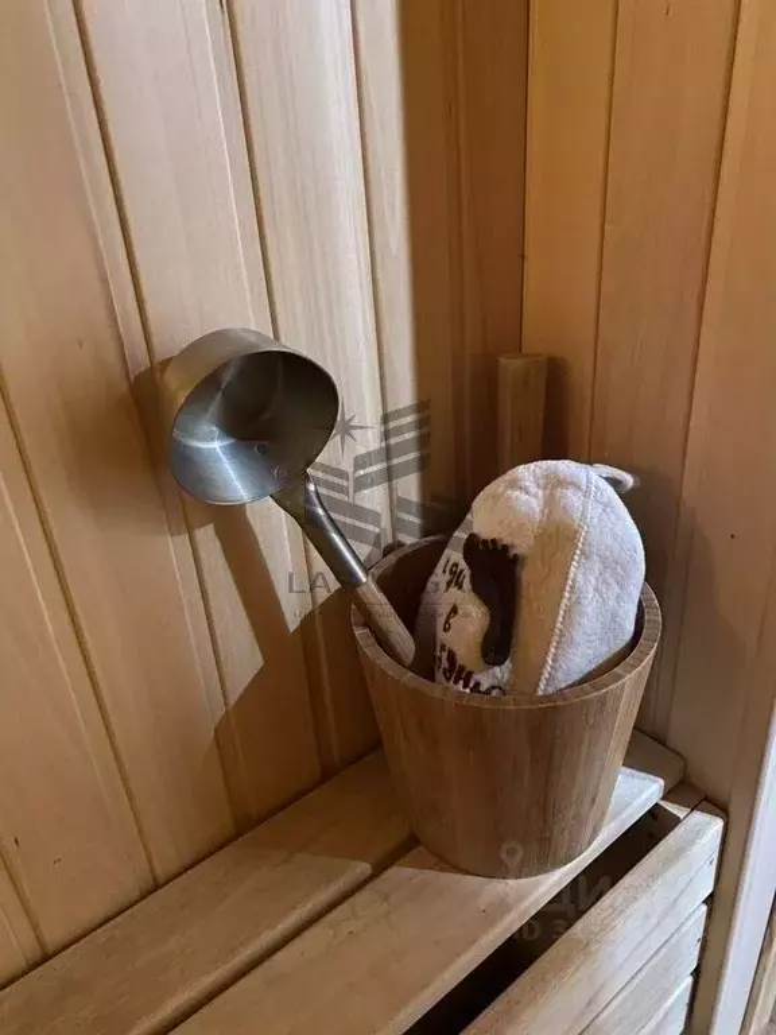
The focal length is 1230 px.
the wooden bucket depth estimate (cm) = 99.0
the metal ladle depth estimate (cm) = 99.5
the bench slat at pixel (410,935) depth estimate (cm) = 104.9
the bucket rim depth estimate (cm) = 97.2
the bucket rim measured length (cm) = 23.8
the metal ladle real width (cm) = 13.9
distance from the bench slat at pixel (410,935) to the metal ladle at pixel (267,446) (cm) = 43.2
